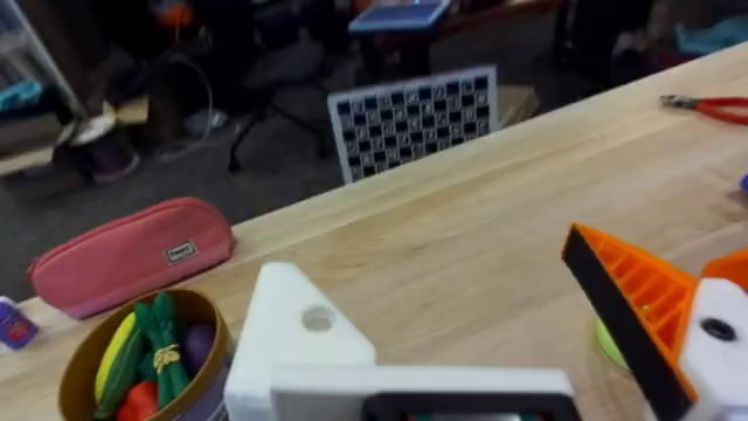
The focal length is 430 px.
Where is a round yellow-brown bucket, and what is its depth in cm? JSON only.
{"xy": [82, 380], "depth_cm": 37.6}
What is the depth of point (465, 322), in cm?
44.3
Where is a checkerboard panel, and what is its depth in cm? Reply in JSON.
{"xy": [411, 116], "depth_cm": 160.4}
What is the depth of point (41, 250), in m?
2.272
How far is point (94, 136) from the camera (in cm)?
257.7
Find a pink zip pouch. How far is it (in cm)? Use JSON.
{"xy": [130, 250], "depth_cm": 52.7}
